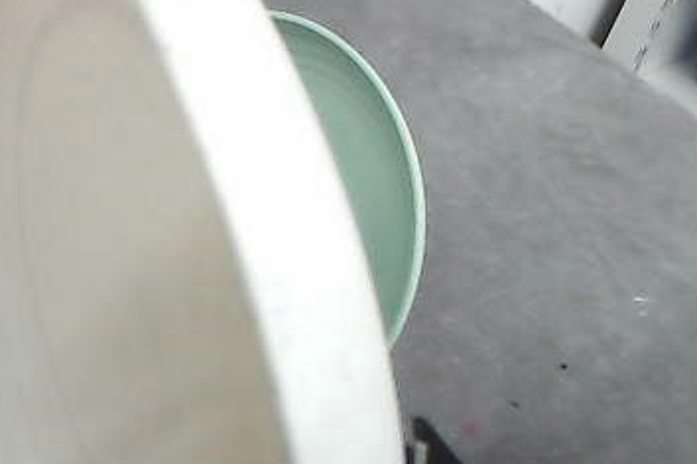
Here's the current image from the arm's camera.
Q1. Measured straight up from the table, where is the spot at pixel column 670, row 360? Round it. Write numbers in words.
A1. zero centimetres

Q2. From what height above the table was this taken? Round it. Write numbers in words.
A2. thirty-nine centimetres

